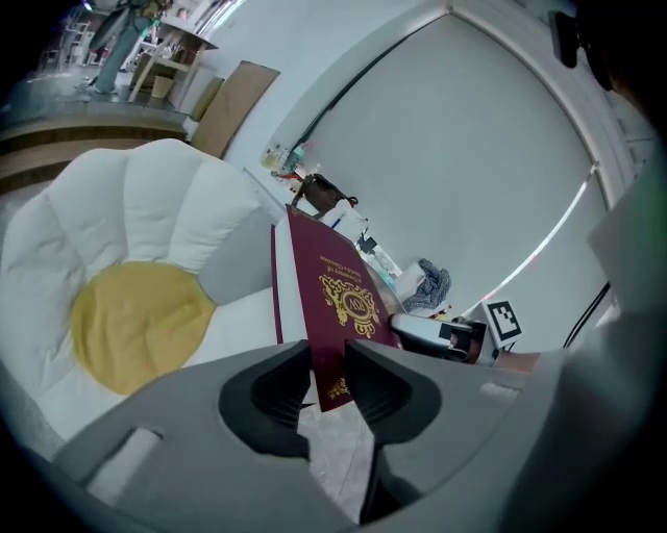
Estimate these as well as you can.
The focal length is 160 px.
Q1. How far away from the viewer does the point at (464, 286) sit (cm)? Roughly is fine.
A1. 90 cm

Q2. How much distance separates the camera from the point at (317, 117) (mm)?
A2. 934 mm

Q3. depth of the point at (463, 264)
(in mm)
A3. 872 mm

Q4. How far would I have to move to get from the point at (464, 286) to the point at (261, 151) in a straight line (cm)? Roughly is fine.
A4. 169 cm

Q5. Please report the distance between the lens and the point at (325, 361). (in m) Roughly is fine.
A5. 0.11 m

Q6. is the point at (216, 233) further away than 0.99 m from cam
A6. No

